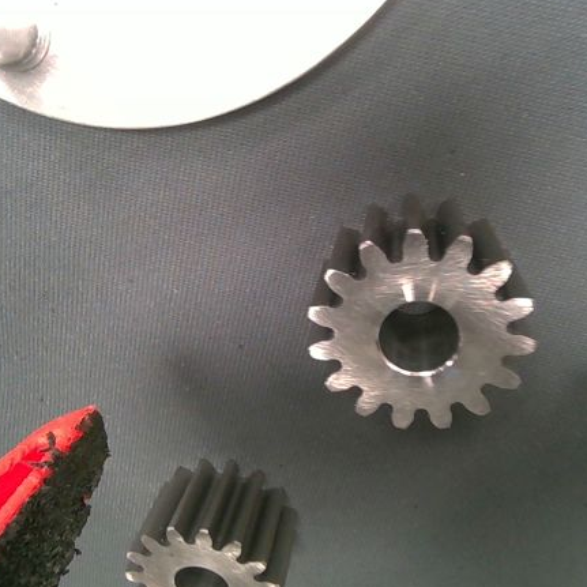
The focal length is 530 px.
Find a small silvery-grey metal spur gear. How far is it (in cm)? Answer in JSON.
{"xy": [211, 549], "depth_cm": 13.0}
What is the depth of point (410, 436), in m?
0.138
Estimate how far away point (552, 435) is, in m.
0.132
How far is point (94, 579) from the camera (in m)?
0.182
